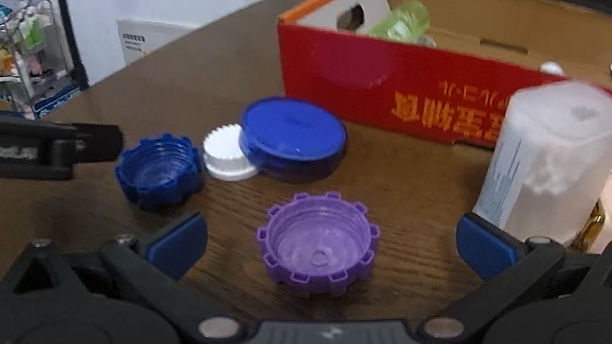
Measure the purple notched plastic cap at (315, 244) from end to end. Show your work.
True size ≈ 5.1 cm
Edge pixels: (260, 245), (377, 243)
Size in pixels = √((377 − 260)² + (245 − 243)²) = 117 px
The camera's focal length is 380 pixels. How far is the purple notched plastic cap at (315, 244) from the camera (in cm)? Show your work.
Depth = focal length × true size / size in pixels = 380 × 5.1 / 117 = 16.6 cm
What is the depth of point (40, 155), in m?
0.103
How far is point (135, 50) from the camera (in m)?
1.114
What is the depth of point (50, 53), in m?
1.408
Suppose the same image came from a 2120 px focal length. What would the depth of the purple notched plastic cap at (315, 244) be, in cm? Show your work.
Depth = focal length × true size / size in pixels = 2120 × 5.1 / 117 = 92.4 cm
